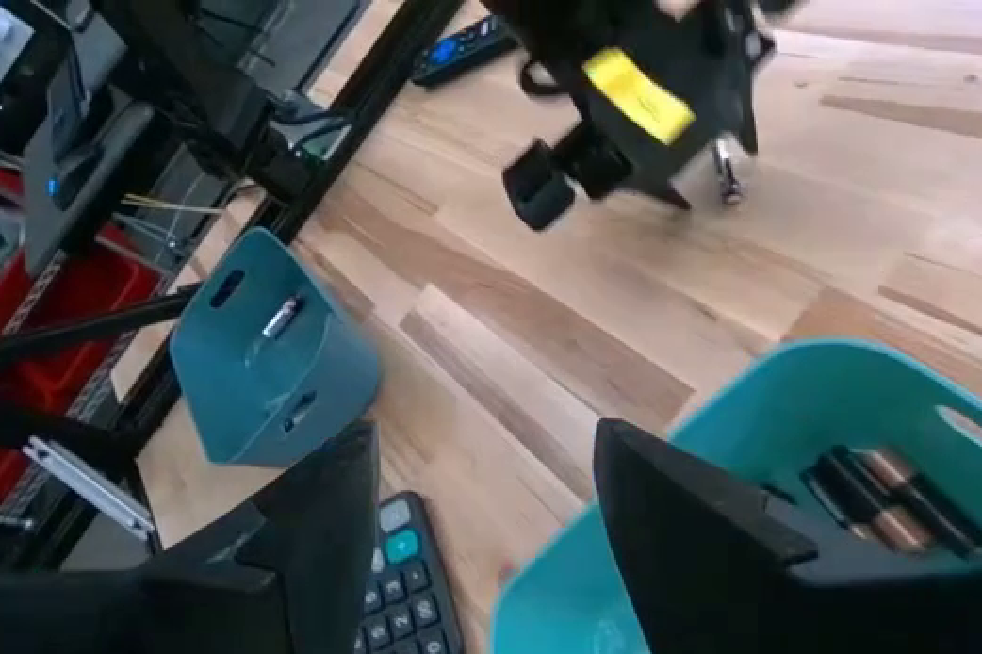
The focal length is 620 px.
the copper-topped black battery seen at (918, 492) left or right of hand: Right
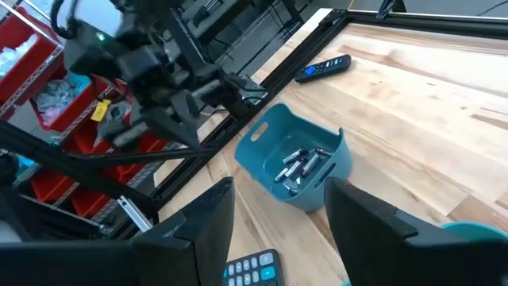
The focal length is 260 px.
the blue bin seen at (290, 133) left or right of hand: Right
